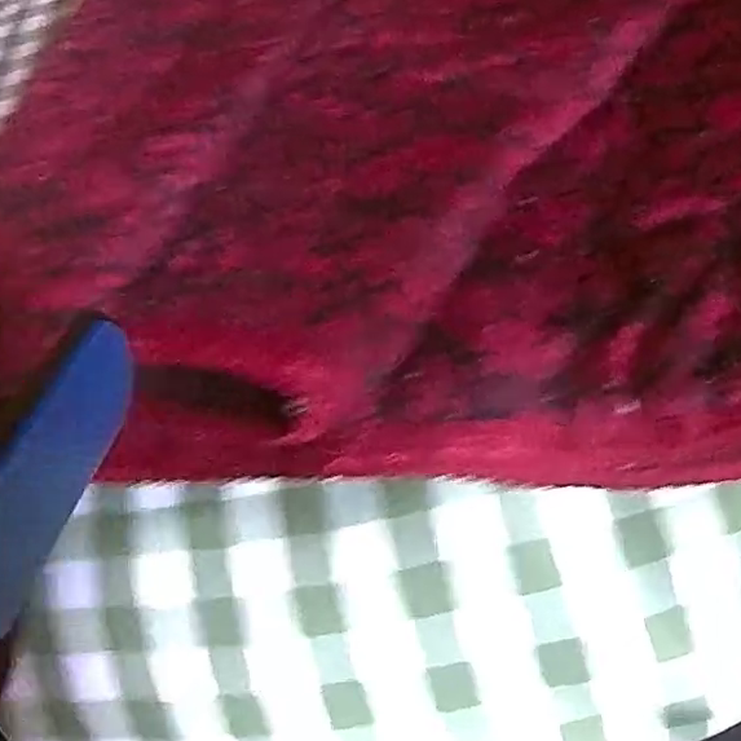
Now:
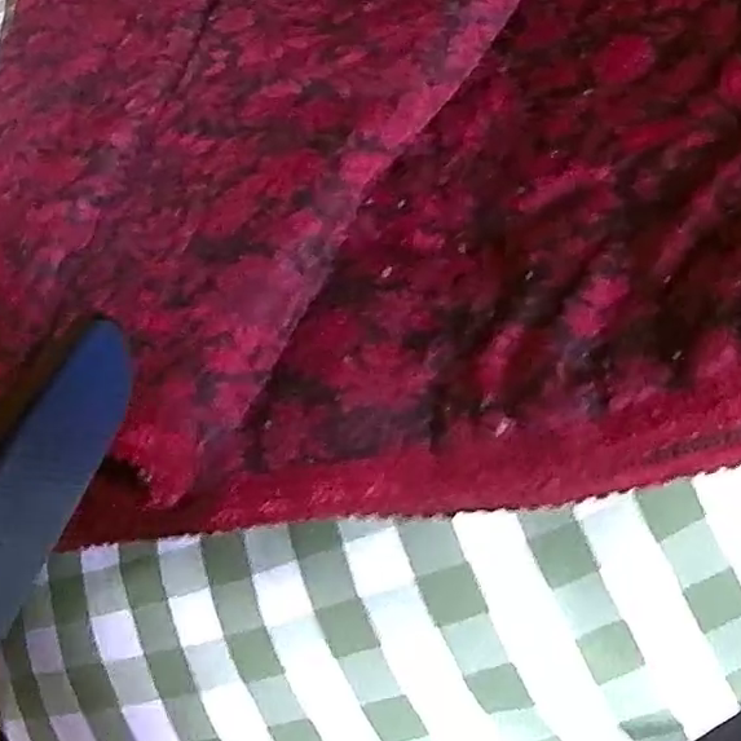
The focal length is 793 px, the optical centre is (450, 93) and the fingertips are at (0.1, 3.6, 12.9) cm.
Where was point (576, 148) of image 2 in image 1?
[691, 180]
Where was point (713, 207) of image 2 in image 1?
out of view
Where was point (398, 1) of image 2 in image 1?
[536, 20]
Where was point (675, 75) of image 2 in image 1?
out of view
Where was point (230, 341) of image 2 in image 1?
[398, 289]
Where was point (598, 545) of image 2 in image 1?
[675, 531]
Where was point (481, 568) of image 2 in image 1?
[558, 545]
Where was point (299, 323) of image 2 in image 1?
[452, 286]
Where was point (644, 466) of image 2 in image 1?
[739, 459]
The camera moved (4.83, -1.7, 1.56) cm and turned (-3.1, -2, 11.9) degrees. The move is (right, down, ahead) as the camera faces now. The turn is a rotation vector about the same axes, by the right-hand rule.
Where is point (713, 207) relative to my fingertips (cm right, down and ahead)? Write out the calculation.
Same point in image 1: out of view, so can't triangulate
Depth ≈ 17.1 cm
Right of the camera ≈ 5.9 cm
Down from the camera ≈ 2.6 cm
Offset = (right, down, depth) - fingertips = (5.9, 2.6, 17.1) - (0.1, 3.6, 12.9) = (5.8, -1.0, 4.2) cm
Between the fingers? no
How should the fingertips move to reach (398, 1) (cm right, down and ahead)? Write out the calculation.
Same point in image 1: (536, 20)
Lens distortion: small
With the camera's turn undone = (536, 20) rotated by (3.1, 2, -11.9) degrees = (543, -43)
Parallax in x = 543 - 398 = 145 px
Pixels from centre = 543 - 450 = 93 px
Depth = (focal length · move right - pixels from centre · move ahead) / parallax = (793 · 4.83 - 93 · 1.56) / 145 = (3830.19 - 145.08) / 145 = 3685.11 / 145 = 25.4 cm
Right of the camera = (x - centre x) · depth / focal length = (398 - 450) · 25.4 / 793 = -1.7 cm
Down from the camera = (y - centre y) · depth / focal length = (1 - 93) · 25.4 / 793 = -2.9 cm
Offset = (right, down, depth) - fingertips = (-1.7, -2.9, 25.4) - (0.1, 3.6, 12.9) = (-1.8, -6.5, 12.5) cm
Between the fingers? no
